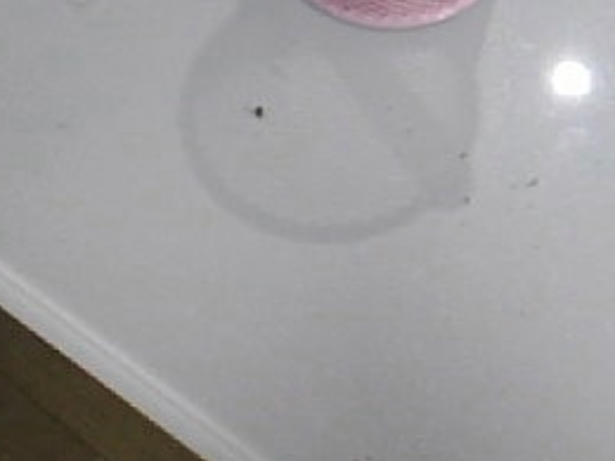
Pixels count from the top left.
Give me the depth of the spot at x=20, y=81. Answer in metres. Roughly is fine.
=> I'd say 0.38 meters.
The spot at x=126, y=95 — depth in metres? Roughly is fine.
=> Its depth is about 0.38 meters.
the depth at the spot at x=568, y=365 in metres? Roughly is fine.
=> Somewhere near 0.33 meters.
